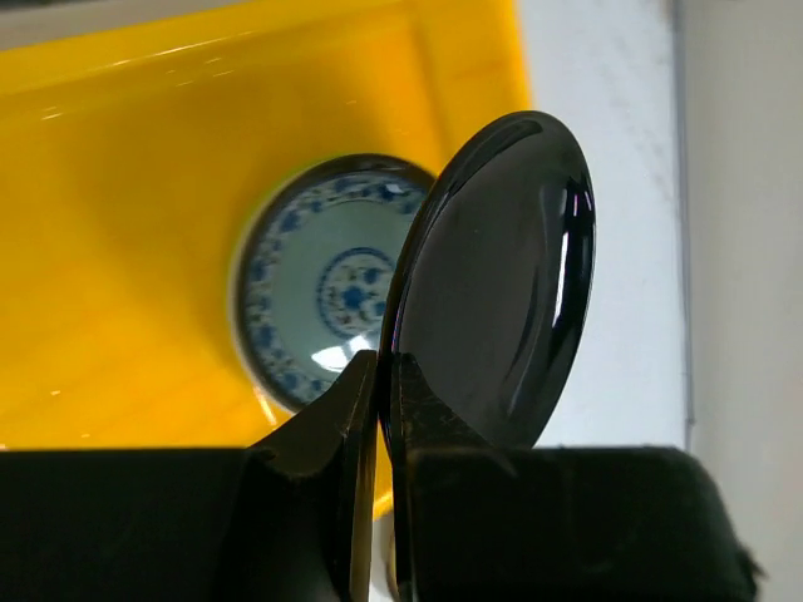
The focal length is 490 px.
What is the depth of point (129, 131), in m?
0.21
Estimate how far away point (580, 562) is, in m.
0.03
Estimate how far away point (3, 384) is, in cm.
20.9
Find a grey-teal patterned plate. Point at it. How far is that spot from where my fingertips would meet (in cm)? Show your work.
Where the fingertips would meet: pixel (385, 361), depth ≈ 14.9 cm
Grey-teal patterned plate: pixel (321, 247), depth ≈ 26.3 cm
Ahead = object depth − fingertip depth = 26.3 − 14.9 = 11.4 cm
Right of the fingertips ≈ -3.9 cm
Down from the fingertips ≈ -4.9 cm
Distance = √(ahead² + right² + down²) = √(11.4² + (-3.9)² + (-4.9)²) = 13.0 cm
